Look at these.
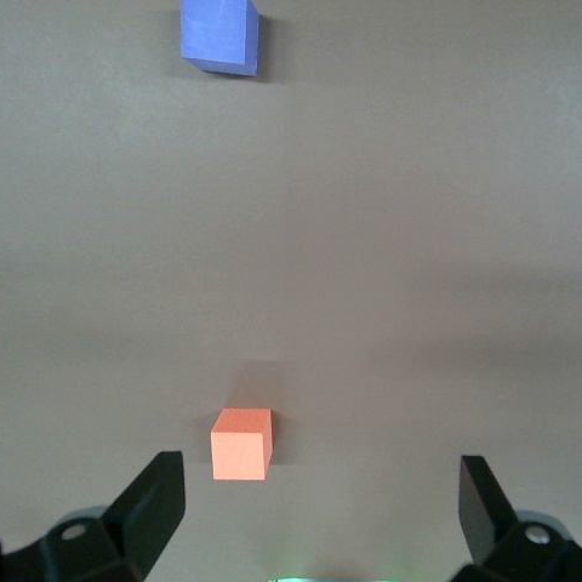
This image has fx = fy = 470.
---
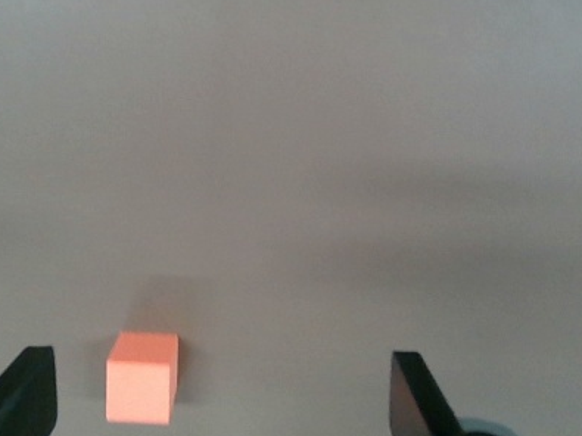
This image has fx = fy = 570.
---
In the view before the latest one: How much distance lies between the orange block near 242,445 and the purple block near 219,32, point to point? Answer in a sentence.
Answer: The actual distance between the orange block near 242,445 and the purple block near 219,32 is close to 43.3cm.
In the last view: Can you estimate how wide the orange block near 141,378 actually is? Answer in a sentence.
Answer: The orange block near 141,378 is roughly 6.9cm across.
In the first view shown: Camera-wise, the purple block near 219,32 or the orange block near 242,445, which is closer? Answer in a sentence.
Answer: Comparing how far the purple block near 219,32 and the orange block near 242,445 are from the camera, the nearer is the purple block.
